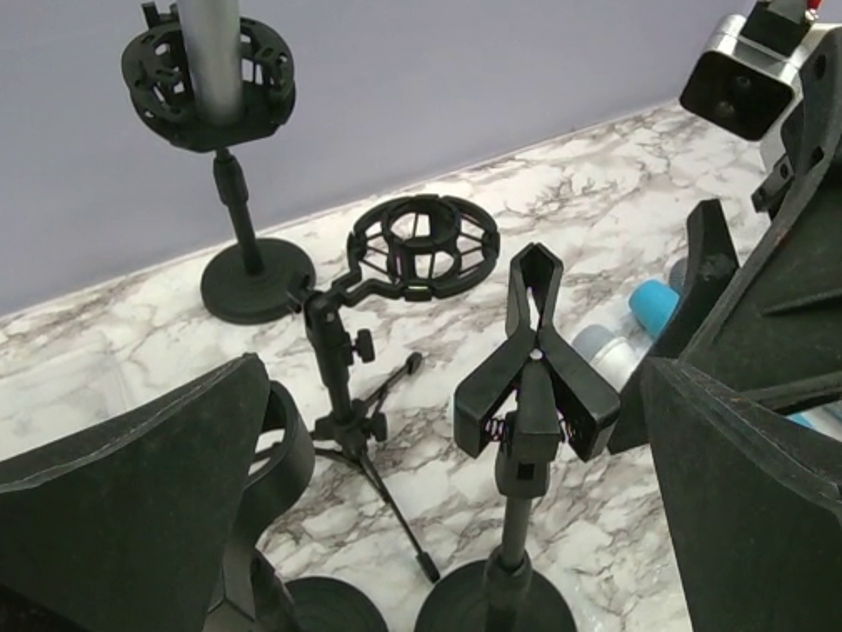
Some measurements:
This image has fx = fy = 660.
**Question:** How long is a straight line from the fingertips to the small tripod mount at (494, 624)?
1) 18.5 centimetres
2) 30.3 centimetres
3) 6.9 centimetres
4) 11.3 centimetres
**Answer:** 2)

